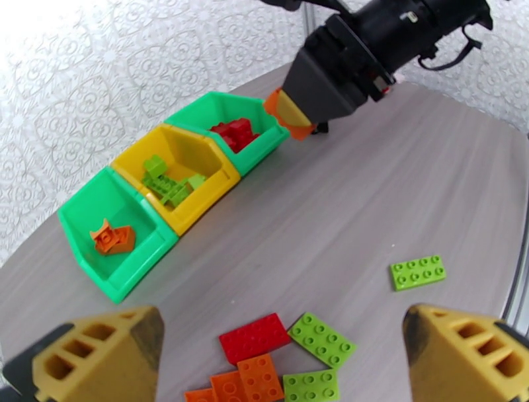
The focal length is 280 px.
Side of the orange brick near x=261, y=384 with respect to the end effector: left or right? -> Left.
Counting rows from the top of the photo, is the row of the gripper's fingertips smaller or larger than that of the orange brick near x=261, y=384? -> Smaller.
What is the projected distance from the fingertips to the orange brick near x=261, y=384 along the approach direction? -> About 4.1 cm.
